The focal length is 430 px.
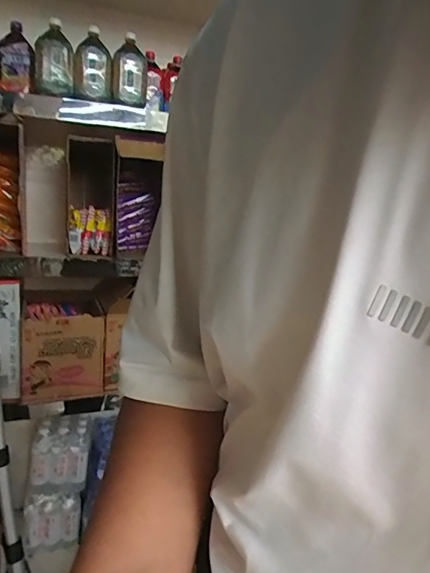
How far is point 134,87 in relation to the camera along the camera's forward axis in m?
1.227

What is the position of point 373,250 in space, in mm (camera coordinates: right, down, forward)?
(64, -15, 175)

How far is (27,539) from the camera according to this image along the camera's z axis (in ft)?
4.734

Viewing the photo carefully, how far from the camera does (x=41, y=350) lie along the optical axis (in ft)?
3.949

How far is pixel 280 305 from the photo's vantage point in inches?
8.26

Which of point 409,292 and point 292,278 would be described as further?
point 292,278

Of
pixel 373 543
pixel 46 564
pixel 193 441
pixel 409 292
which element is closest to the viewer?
pixel 409 292

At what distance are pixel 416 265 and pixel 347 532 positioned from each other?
0.426ft

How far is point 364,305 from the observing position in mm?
179

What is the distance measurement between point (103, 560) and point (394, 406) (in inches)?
7.01

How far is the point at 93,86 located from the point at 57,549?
59.37 inches

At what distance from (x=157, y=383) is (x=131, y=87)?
111.6cm

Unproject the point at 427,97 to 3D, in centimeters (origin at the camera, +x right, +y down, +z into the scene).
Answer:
(8.1, -7.2, 16.4)

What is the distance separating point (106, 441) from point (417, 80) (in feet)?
5.339

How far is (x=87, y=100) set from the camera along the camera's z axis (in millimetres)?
1178

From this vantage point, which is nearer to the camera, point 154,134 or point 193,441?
point 193,441

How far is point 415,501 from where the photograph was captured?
17.8 cm

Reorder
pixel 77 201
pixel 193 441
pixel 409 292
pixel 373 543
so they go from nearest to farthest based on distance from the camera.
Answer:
pixel 409 292 → pixel 373 543 → pixel 193 441 → pixel 77 201

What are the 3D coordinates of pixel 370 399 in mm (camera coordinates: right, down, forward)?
(66, 48, 183)

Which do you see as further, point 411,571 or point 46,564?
point 46,564

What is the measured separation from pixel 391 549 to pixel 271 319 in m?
0.113

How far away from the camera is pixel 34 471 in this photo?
1.427 m

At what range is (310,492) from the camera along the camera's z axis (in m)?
0.207
